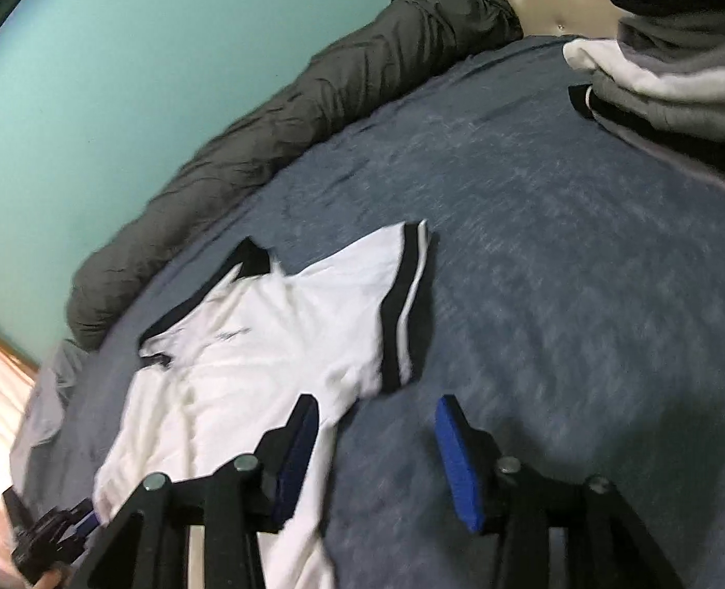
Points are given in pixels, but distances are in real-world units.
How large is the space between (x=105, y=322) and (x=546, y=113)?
1.278 m

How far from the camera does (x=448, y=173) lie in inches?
13.03

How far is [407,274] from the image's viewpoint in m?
0.231

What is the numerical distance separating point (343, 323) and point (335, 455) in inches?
3.98

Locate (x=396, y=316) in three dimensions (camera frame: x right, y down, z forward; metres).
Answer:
(0.022, 0.014, 0.208)

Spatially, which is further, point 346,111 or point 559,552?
point 346,111

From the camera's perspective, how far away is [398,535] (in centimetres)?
12.6

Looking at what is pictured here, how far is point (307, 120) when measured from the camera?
2.298 feet

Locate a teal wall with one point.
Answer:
(119, 71)

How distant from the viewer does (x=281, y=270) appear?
0.376 metres

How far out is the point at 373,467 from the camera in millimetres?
163

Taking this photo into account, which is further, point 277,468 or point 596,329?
point 596,329

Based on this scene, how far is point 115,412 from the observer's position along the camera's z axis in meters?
0.443

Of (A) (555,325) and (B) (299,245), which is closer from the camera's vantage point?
(A) (555,325)

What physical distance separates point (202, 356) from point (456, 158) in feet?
1.254

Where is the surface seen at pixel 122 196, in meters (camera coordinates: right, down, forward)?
(-0.915, -0.395, 0.918)

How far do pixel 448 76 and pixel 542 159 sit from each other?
53.2cm

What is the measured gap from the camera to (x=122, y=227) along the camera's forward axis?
96.0cm
